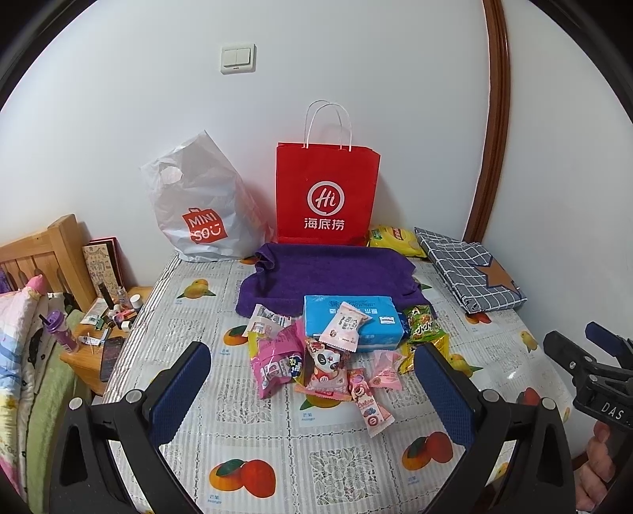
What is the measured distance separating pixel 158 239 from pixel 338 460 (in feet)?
2.522

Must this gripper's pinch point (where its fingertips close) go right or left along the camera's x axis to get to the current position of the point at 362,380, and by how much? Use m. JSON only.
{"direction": "right", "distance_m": 0.071}

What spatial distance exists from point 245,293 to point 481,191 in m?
0.812

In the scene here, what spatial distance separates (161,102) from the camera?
0.440m

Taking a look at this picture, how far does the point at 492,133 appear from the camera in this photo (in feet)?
1.756

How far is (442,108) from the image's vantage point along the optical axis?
1.730ft

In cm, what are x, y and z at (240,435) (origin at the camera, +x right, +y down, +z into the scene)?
(-9.4, 21.0, 25.8)

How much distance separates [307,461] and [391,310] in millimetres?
270

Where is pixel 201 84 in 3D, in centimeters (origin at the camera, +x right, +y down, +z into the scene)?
(-28.9, -49.7, 43.8)

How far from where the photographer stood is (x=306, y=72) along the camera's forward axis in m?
0.462

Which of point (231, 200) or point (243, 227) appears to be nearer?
point (231, 200)

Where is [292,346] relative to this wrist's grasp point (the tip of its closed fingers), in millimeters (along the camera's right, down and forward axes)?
(-28, 63, 194)

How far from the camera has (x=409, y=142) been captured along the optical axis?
0.593 metres

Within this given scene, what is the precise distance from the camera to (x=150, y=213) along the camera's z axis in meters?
0.617

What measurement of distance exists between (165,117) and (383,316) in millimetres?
722

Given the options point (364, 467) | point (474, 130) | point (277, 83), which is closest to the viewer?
point (364, 467)

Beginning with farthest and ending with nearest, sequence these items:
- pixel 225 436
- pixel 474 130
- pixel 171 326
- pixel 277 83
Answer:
pixel 474 130
pixel 277 83
pixel 171 326
pixel 225 436

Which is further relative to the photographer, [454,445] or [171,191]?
[171,191]

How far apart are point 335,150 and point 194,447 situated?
0.587m

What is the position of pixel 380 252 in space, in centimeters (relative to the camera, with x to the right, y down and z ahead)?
(17.4, -5.7, 61.0)

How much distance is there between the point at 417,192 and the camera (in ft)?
2.243

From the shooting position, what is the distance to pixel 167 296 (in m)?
0.462

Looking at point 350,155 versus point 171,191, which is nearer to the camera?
point 171,191

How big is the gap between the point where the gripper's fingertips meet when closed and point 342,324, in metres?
0.218

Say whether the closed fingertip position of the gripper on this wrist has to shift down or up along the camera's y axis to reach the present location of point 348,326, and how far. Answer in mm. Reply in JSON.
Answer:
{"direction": "down", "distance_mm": 38}

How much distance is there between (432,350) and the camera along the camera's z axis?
9.6 cm

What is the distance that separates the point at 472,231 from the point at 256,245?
2.438 feet
